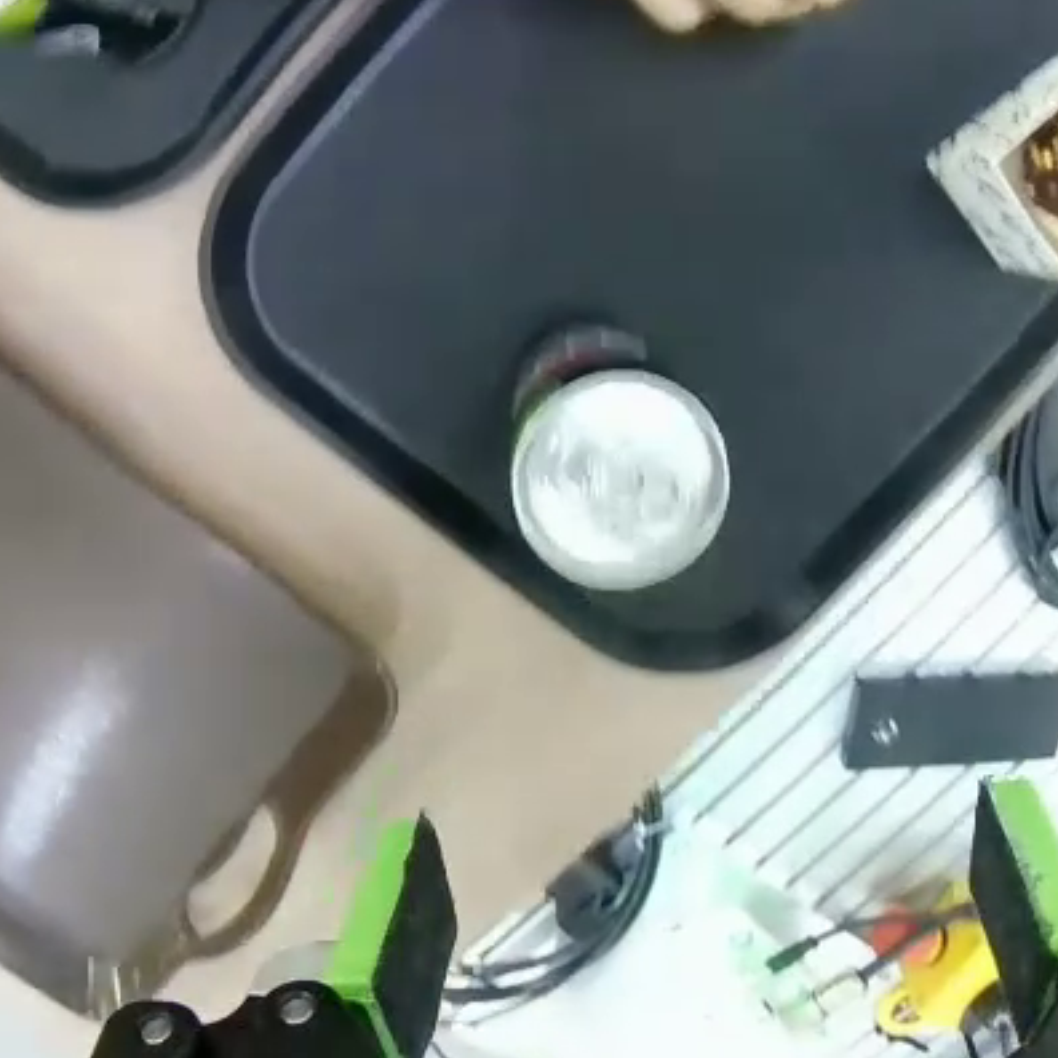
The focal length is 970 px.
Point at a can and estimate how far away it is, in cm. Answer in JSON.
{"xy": [618, 476], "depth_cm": 22.6}
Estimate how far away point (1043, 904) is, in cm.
10.5
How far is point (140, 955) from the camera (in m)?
0.404
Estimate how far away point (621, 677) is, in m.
0.380
